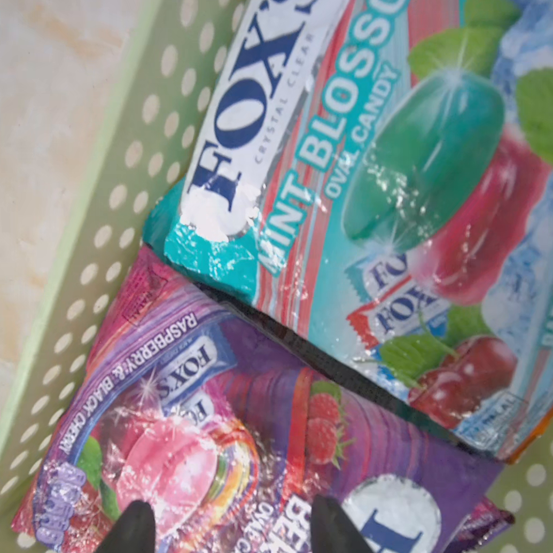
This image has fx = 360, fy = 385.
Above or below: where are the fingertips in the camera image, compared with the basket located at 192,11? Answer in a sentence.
The fingertips appear below the basket located at 192,11 in the camera image.

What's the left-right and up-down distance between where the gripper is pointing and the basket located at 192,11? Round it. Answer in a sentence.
Move the gripper 0.02 m to the left and 0.12 m up.

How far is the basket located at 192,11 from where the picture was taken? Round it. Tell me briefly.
Estimated at 0.12 m.

